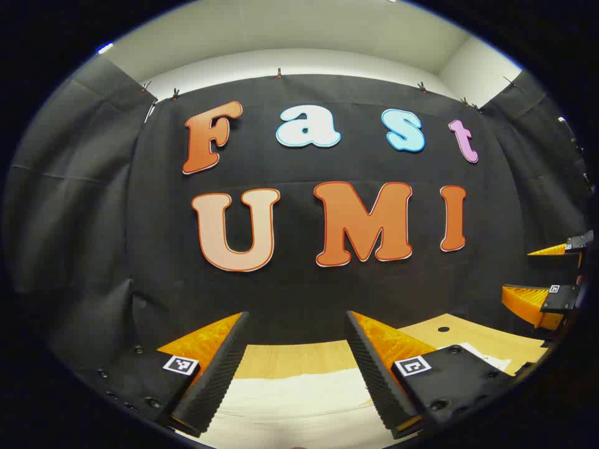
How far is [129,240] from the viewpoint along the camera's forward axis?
2.409 feet

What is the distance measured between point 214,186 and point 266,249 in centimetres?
36.4

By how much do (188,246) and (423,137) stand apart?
126.0cm

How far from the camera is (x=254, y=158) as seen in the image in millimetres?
764

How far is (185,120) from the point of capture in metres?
0.782

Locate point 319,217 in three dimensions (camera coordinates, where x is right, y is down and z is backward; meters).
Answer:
(0.075, -0.031, -0.754)

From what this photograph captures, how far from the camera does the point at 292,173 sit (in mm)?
762

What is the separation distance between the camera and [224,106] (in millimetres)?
781

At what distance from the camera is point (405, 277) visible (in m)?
0.745

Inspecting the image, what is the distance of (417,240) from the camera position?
0.752 metres

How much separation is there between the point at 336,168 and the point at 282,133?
28.3 centimetres

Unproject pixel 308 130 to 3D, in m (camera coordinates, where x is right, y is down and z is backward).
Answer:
(0.039, -0.456, -0.766)

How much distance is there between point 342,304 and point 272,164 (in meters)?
0.704

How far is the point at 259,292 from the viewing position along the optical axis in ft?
2.428

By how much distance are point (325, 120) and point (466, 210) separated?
865mm

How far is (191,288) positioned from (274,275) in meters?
0.383

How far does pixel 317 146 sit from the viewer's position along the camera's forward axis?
2.529 feet

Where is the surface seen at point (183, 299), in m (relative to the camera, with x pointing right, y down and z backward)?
(-0.524, 0.382, -0.730)
